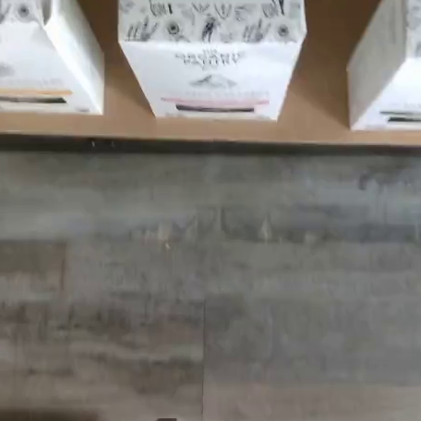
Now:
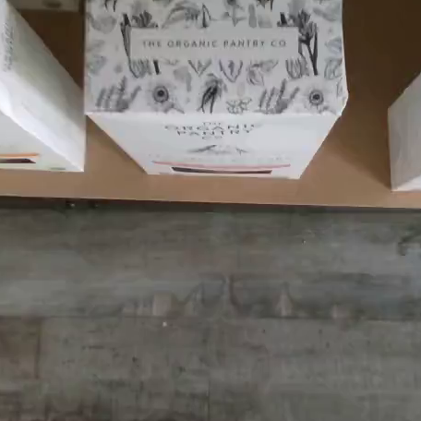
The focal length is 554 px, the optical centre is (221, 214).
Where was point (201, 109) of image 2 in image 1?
[202, 39]
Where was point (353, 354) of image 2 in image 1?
[321, 269]
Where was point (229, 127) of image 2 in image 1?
[221, 56]
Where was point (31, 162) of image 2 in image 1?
[64, 101]
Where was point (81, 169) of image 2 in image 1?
[101, 112]
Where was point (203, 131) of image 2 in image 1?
[203, 60]
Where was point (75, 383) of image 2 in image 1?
[93, 294]
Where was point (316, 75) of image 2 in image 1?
[283, 15]
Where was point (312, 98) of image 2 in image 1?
[280, 31]
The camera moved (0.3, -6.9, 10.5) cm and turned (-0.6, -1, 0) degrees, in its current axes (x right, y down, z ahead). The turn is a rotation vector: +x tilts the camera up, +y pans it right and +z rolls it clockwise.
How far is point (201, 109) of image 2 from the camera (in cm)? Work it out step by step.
Same point in image 1: (202, 39)
Lens distortion: small
With the camera's turn undone = (202, 39) rotated by (0.6, 1, 0) degrees = (212, 33)
Parallax in y = 33 - 109 = -76 px
Pixels from centre = 33 - 214 = -181 px
Depth = (focal length × move down - pixels from centre × move ahead) / parallax = (554 × (-6.9) - (-181) × 10.5) / (-76) = (-3822.6 - (-1900.5)) / (-76) = -1922.1 / (-76) = 25.3 cm
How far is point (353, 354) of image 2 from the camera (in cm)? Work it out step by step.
Same point in image 1: (321, 269)
Lens distortion: small
With the camera's turn undone = (321, 269) rotated by (0.6, 1, 0) degrees = (331, 263)
Parallax in y = 263 - 354 = -91 px
Pixels from centre = 263 - 214 = 49 px
Depth = (focal length × move down - pixels from centre × move ahead) / parallax = (554 × (-6.9) - 49 × 10.5) / (-91) = (-3822.6 - 514.5) / (-91) = -4337.1 / (-91) = 47.7 cm
